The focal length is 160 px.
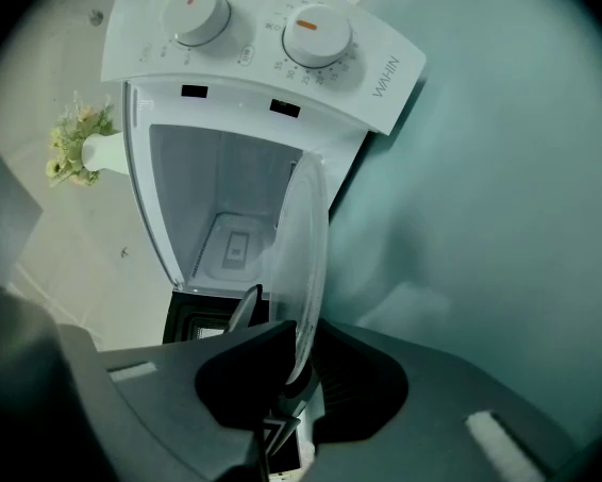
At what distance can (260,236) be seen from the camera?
46.1 cm

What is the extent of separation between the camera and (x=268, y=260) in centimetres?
39.0

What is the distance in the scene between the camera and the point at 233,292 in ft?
1.021

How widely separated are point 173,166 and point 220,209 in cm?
28.9

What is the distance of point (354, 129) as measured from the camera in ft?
0.445

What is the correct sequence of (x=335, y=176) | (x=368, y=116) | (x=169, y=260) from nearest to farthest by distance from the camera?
(x=368, y=116)
(x=335, y=176)
(x=169, y=260)

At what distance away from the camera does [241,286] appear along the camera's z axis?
1.057 feet

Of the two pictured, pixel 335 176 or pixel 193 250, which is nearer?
pixel 335 176

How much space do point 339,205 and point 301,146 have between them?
89mm

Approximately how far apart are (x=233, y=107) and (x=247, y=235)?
0.373 meters

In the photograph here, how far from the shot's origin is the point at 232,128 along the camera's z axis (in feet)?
0.412

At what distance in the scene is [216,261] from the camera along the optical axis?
359mm

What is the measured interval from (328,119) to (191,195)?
0.260 meters

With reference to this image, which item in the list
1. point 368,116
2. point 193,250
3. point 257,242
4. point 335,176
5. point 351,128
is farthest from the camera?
point 257,242

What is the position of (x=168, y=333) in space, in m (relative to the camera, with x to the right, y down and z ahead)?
(-0.240, 0.165, 0.220)

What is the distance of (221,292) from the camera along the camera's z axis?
303 millimetres

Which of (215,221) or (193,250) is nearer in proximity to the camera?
(193,250)

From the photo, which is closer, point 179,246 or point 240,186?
point 179,246

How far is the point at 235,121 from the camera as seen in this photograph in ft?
0.399

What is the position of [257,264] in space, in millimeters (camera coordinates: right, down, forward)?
(-106, 57, 388)

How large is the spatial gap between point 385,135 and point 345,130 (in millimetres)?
40

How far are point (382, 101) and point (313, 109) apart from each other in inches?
2.34

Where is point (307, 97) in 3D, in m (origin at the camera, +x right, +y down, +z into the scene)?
(0.004, -0.109, 0.098)
